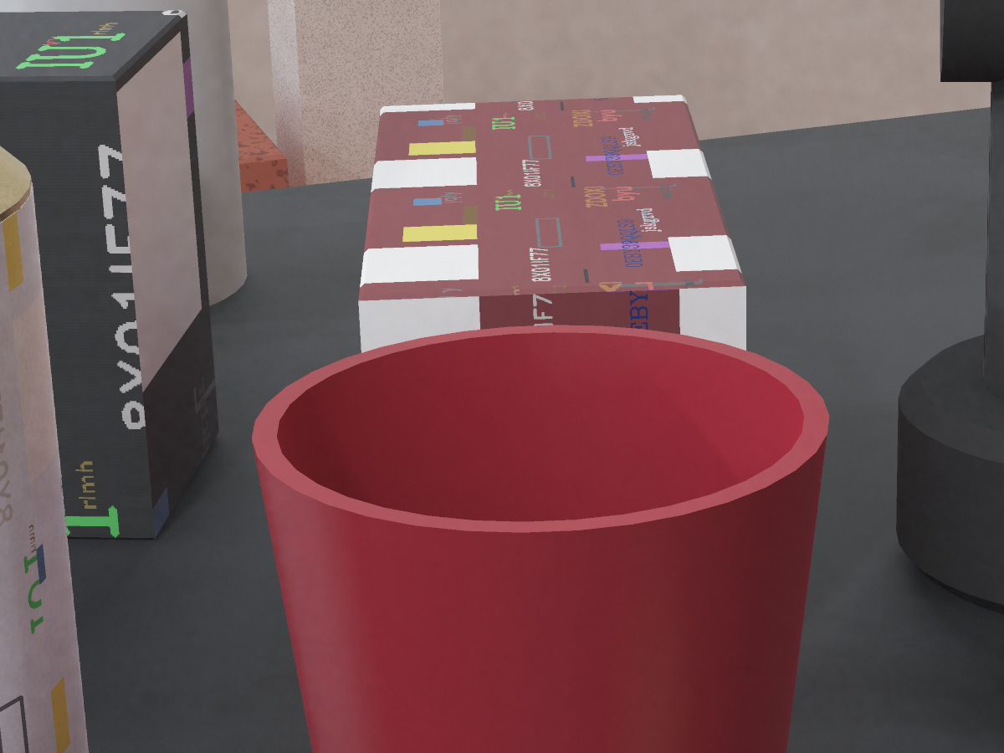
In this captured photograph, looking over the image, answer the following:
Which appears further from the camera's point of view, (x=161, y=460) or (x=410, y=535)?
(x=161, y=460)

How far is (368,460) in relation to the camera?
0.349 meters

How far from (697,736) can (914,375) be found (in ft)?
0.685

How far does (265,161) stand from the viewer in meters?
2.438

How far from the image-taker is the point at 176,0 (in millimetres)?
640

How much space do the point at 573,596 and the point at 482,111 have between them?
0.878 ft

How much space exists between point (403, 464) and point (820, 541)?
18.2cm

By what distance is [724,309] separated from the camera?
1.448ft

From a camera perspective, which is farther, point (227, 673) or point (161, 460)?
point (161, 460)

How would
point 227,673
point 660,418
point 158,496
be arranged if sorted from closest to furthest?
1. point 660,418
2. point 227,673
3. point 158,496

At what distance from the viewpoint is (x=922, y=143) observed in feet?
2.589

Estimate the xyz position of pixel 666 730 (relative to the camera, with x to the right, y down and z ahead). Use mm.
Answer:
(19, 41, 307)

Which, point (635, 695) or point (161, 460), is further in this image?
point (161, 460)

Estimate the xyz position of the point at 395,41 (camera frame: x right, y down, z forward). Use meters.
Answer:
(-0.106, -0.334, 2.672)

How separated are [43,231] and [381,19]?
2.176 m

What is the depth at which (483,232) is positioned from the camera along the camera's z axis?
471mm

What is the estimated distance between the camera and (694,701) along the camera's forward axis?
308 millimetres

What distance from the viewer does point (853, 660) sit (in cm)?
46.9

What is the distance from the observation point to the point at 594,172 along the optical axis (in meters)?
0.505

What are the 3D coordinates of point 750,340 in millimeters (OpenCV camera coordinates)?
(58, -8, 630)

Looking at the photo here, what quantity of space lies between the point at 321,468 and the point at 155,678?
143mm

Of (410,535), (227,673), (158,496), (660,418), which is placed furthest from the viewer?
(158,496)

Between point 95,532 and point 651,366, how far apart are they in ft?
0.679
